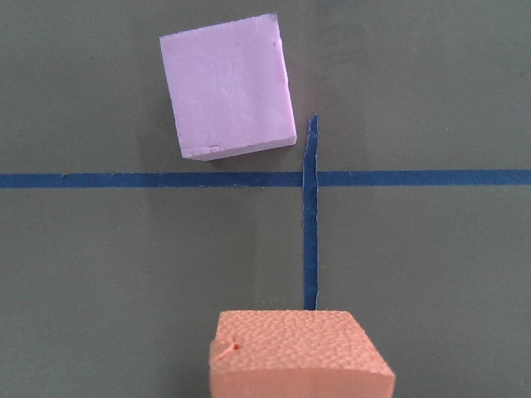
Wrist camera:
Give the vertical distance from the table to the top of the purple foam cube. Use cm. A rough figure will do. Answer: around 6cm
